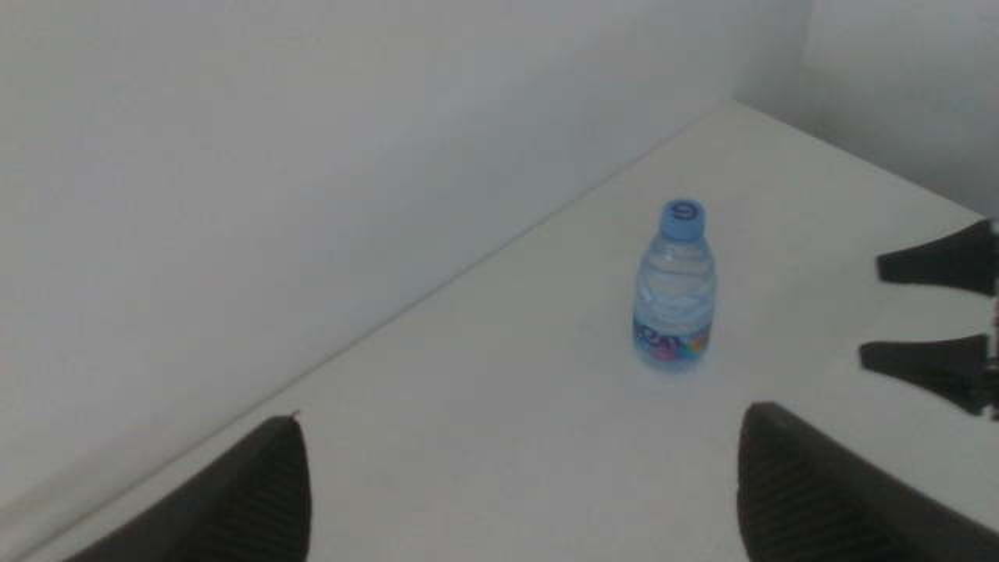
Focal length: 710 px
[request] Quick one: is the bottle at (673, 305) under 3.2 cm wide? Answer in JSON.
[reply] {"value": false}
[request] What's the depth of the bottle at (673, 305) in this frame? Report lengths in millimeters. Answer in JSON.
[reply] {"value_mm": 549}
